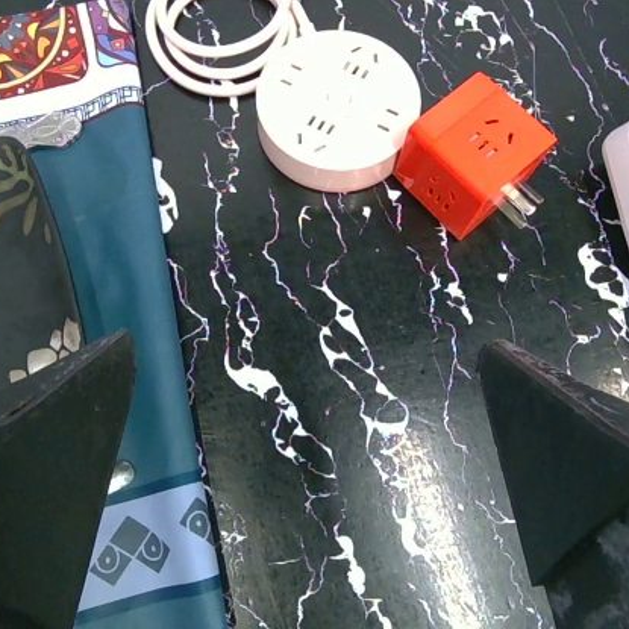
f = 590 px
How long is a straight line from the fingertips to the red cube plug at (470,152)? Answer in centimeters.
20.0 cm
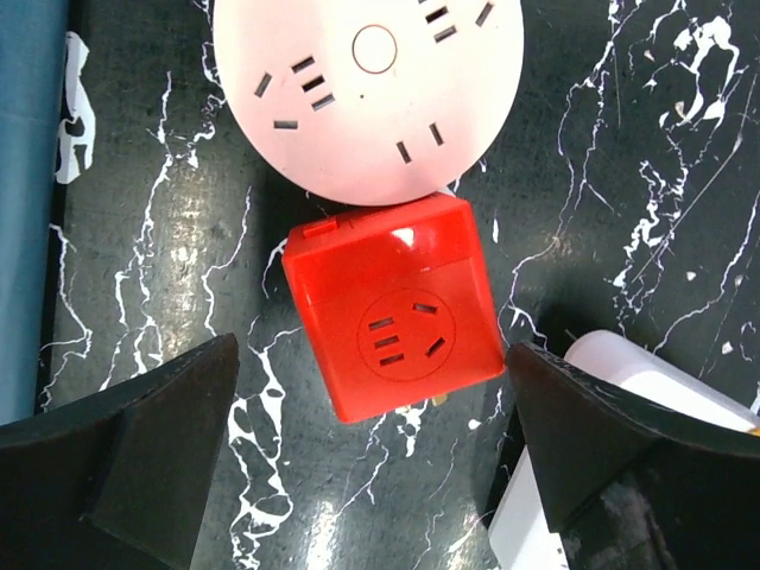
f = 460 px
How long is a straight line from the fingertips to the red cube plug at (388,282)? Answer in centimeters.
2.5 cm
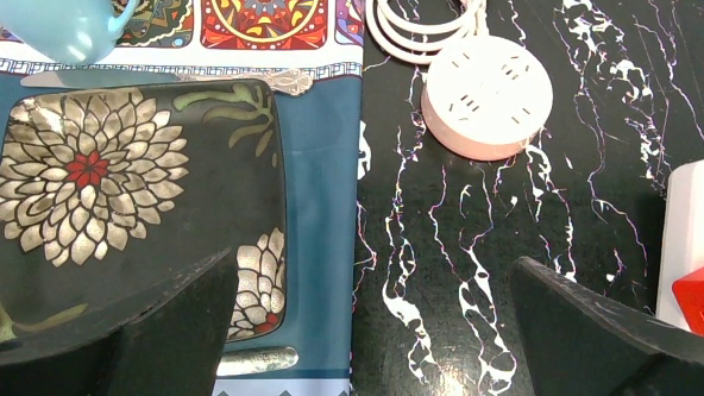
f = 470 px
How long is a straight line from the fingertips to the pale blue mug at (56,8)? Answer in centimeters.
32.0 cm
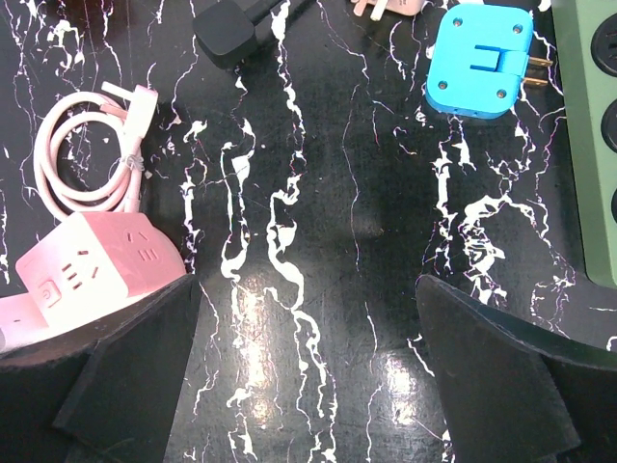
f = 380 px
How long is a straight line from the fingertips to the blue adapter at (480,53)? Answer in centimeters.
19.0 cm
